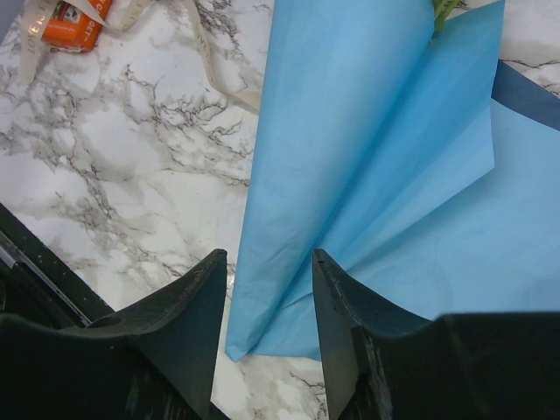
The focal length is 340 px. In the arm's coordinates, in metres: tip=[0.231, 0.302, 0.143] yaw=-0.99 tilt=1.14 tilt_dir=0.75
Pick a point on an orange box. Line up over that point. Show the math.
Orange box: at (71, 31)
Where the gripper would land: (331, 273)
Gap right in the picture ≈ -0.285 m
Gap up in the picture ≈ 0.282 m
Picture right, in the arm's axes = (cos(yaw), sin(yaw)) = (cos(-0.99), sin(-0.99)) = (0.549, -0.836)
Picture up, in the arm's axes = (-sin(yaw), cos(yaw)) = (0.836, 0.549)
Move = gap right * picture right + gap up * picture up = -0.285 * (0.549, -0.836) + 0.282 * (0.836, 0.549) = (0.079, 0.393) m
Target = tip + move = (0.231, 0.302) + (0.079, 0.393) = (0.310, 0.695) m
Length of the move = sqrt(0.079^2 + 0.393^2) = 0.401 m
Lined up before the move (within 0.02 m)? 0.401 >= 0.02, so no
